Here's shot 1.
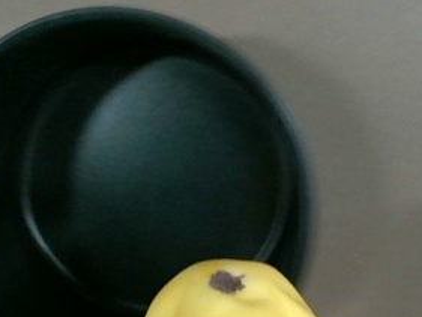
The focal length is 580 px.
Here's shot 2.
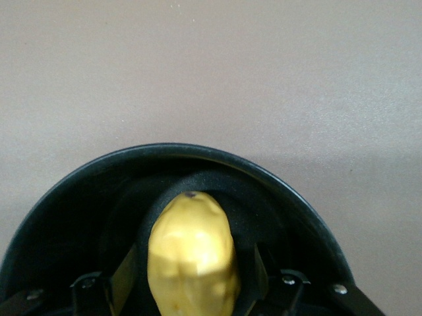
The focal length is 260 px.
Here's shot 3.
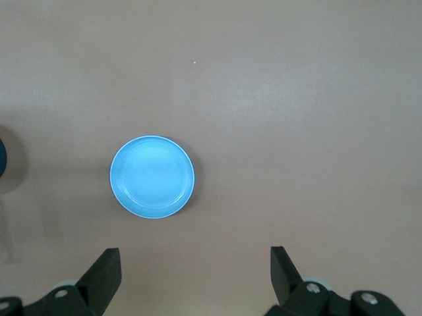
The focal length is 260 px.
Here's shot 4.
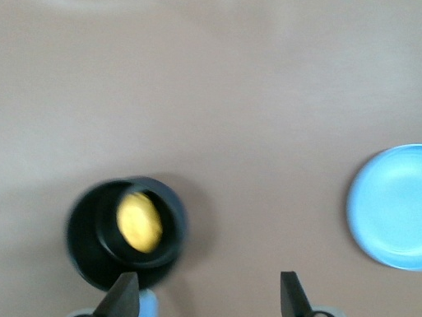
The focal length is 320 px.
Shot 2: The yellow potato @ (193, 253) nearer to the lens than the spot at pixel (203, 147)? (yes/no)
No

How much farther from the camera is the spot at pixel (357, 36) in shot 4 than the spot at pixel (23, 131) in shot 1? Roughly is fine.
17 cm

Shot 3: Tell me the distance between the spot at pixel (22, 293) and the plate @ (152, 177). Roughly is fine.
About 47 cm

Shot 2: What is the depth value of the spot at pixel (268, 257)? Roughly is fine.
About 13 cm

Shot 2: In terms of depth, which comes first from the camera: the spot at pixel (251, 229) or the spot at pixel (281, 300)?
The spot at pixel (281, 300)

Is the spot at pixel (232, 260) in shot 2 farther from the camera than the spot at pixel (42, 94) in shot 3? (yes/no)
No

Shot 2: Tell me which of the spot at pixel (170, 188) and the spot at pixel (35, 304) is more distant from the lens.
The spot at pixel (170, 188)

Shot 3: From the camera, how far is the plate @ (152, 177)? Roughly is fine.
About 60 cm

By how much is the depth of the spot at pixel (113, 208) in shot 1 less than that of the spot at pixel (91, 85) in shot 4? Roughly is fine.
20 cm

